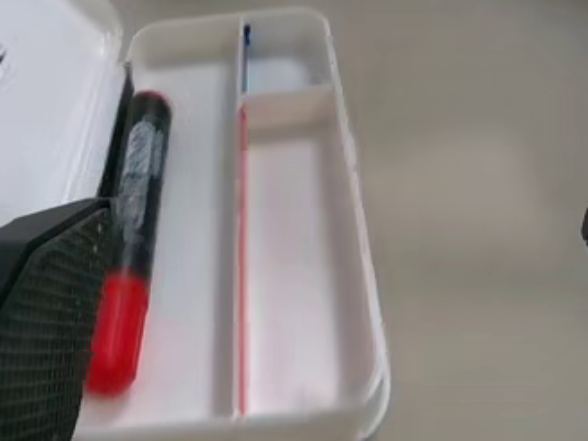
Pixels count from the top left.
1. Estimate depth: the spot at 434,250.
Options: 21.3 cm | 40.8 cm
21.3 cm
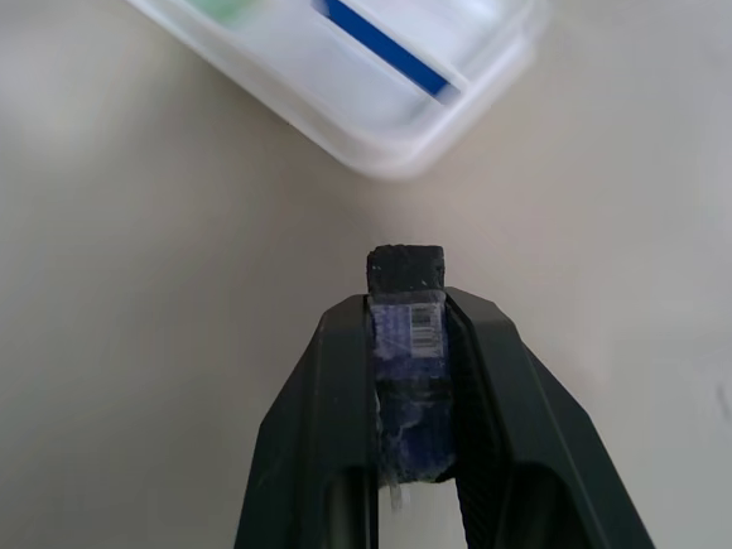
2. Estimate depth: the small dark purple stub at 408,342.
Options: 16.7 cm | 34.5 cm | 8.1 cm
8.1 cm
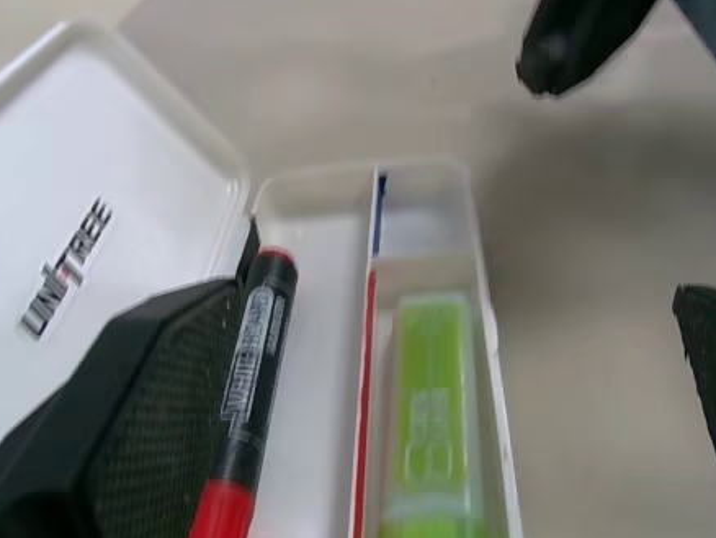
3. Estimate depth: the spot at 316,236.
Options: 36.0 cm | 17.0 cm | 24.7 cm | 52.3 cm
24.7 cm
